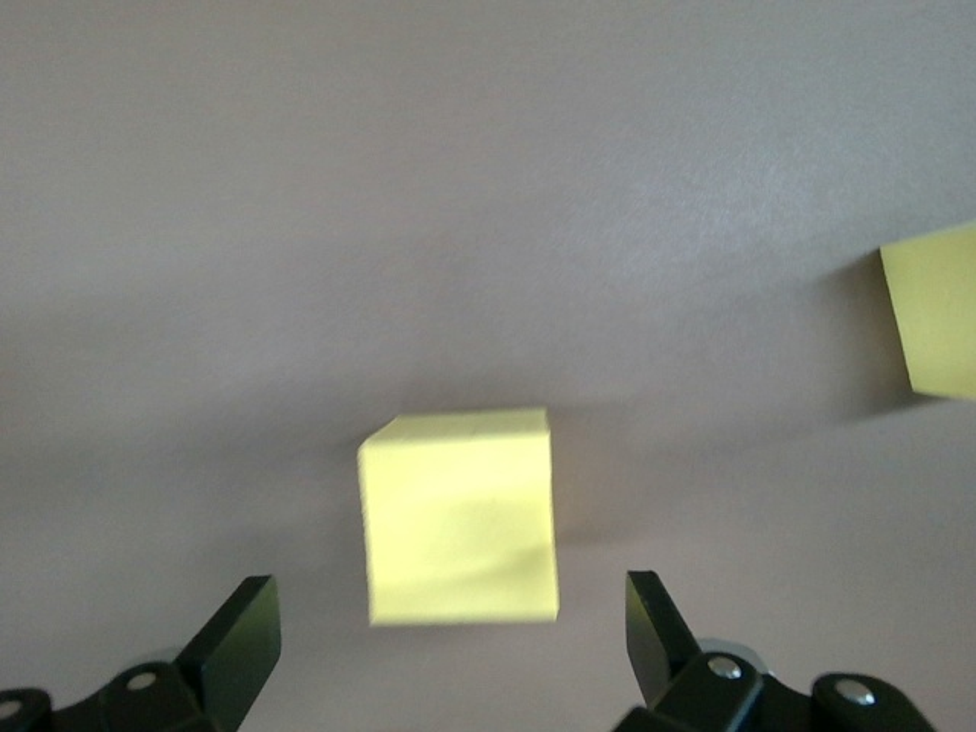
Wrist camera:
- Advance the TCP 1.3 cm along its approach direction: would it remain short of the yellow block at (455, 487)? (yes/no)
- Yes
